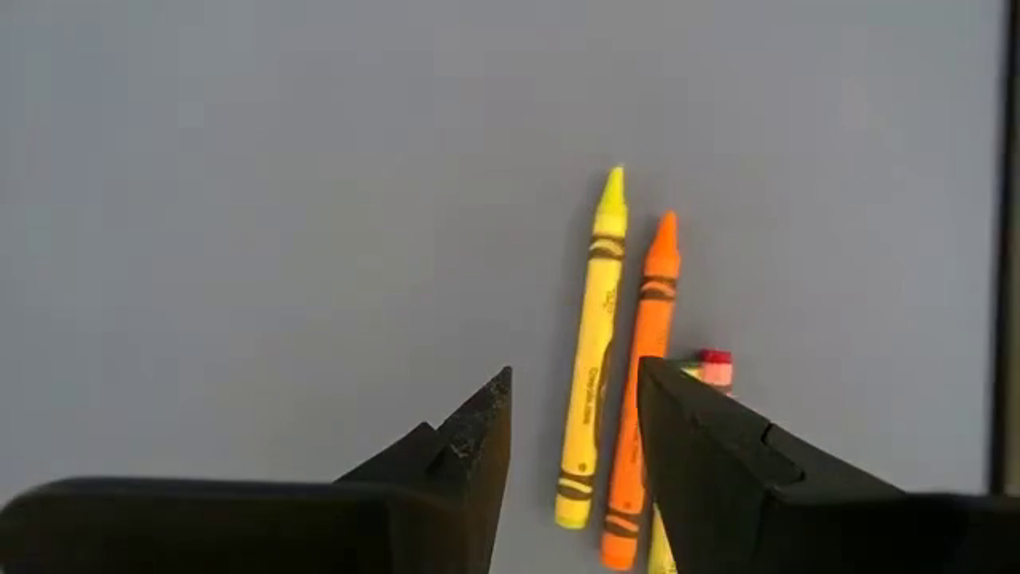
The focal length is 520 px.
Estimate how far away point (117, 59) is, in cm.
12.7
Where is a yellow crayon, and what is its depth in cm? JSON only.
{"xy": [576, 488], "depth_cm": 13.3}
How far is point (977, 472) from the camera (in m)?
0.16
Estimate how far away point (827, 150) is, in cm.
15.0
